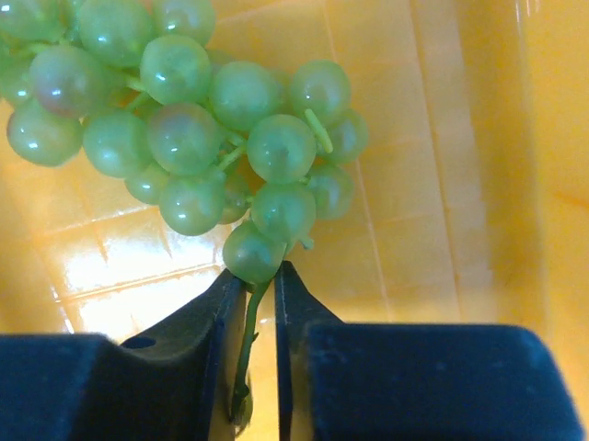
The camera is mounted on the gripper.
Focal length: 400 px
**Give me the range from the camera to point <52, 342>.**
3.2 centimeters

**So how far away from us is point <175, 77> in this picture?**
10.2 centimeters

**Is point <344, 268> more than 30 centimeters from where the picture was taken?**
no

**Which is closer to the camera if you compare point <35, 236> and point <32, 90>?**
point <32, 90>

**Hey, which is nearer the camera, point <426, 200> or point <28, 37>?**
point <28, 37>

